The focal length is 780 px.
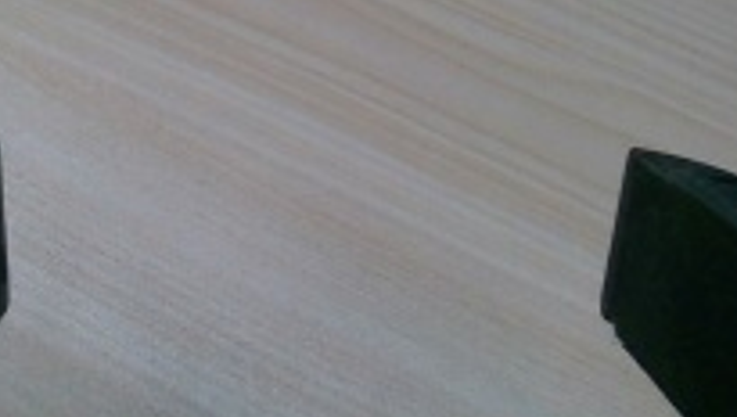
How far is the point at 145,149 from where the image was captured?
15.9cm

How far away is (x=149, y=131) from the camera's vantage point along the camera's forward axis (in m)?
0.162

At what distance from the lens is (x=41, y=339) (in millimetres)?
132

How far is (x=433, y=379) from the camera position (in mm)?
155

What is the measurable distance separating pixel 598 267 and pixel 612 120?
48 mm

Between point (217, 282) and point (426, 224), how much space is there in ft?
0.161

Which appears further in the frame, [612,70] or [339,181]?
[612,70]

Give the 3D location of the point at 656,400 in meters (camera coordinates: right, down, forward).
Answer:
(0.055, 0.037, 0.171)

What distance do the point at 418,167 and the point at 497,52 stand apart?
0.166 ft

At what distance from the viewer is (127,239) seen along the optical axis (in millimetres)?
147

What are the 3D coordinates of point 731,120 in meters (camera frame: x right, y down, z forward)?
(0.097, -0.025, 0.231)

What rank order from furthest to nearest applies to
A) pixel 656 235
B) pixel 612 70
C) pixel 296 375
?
pixel 612 70, pixel 296 375, pixel 656 235

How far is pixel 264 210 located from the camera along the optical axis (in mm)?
162

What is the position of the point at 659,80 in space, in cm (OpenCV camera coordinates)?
(7.9, -3.6, 23.1)

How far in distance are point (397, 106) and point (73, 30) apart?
0.258 feet

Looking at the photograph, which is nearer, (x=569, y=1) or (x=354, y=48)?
(x=354, y=48)

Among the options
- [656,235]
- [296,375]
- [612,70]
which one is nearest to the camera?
[656,235]

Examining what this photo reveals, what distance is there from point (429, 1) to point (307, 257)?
9.2 cm

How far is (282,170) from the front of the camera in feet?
0.554

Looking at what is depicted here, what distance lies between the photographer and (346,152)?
17.8cm

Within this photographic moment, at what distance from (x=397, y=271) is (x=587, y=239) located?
49 millimetres

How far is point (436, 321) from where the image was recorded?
16.2cm

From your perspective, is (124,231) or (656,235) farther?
(124,231)
